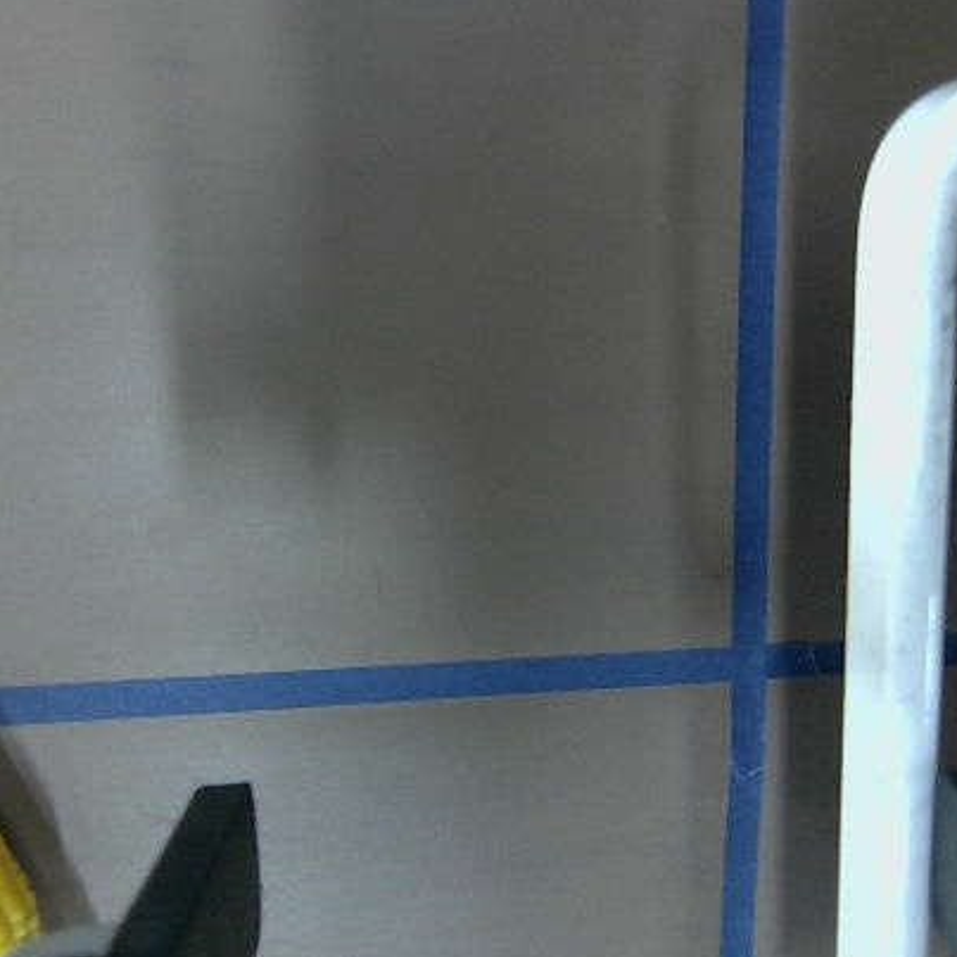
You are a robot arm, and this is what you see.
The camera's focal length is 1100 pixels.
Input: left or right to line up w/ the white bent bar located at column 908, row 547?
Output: Right.
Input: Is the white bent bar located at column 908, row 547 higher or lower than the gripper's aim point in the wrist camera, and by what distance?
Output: 4.3 centimeters up.
